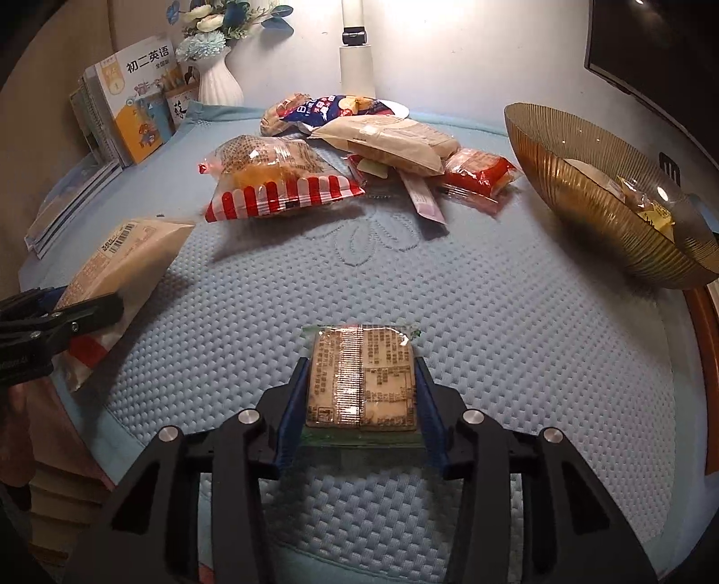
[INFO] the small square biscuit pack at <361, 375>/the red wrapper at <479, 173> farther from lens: the red wrapper
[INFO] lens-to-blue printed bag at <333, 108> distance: 24.9 cm
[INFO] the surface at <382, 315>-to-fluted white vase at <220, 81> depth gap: 20.9 cm
